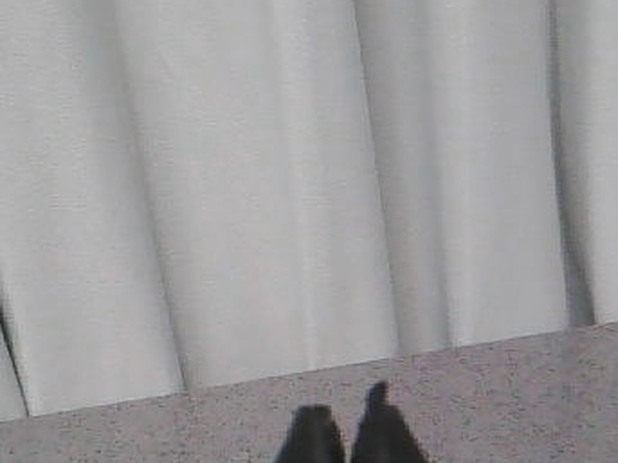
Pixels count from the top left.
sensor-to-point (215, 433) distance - 58 cm
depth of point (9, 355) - 61 cm
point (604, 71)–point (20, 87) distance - 39 cm
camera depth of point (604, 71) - 61 cm
